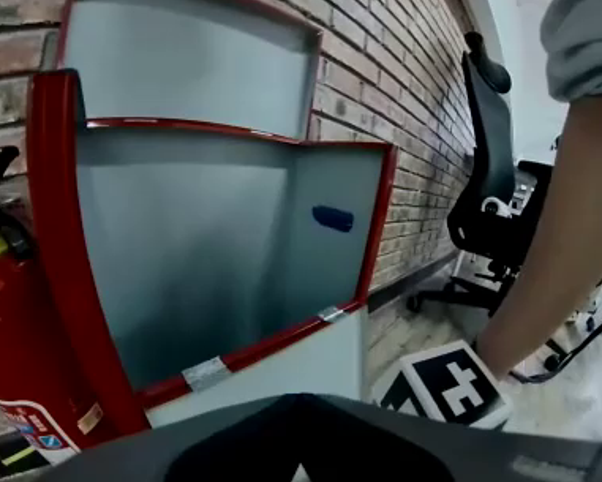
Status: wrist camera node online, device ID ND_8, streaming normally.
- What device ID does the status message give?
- The device ID is ND_8.
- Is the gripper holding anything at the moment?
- No, it doesn't appear to be holding anything.
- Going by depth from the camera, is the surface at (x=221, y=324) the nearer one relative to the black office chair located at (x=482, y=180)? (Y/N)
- Y
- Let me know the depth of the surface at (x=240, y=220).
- ~0.373m
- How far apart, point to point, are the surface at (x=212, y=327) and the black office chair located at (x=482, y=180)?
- ~0.907m
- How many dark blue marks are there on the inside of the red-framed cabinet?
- Just one.
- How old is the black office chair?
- I can't tell the chair's age from a photo.
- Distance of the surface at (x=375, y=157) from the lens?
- ~0.299m
